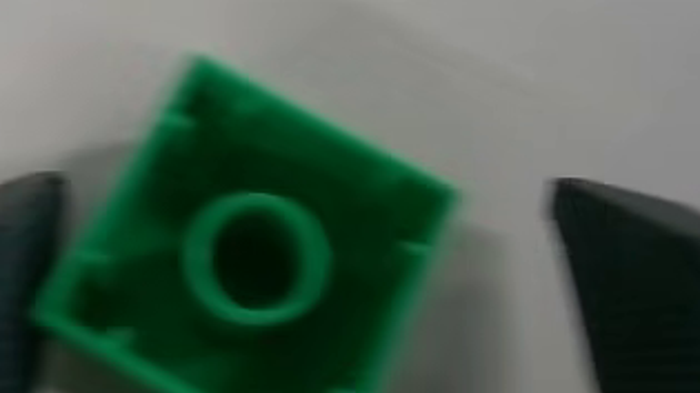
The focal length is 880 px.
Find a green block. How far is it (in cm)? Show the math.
Pixel: (276, 216)
Edges: (114, 192), (398, 340)
Span in pixels = √((398 − 114)² + (340 − 192)²) = 320 px
True span ≈ 3.2 cm
Depth = focal length × true span / span in pixels = 880 × 3.2 / 320 = 8.8 cm
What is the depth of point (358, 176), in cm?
9.6
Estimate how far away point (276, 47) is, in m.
0.117
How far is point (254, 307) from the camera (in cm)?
9.9
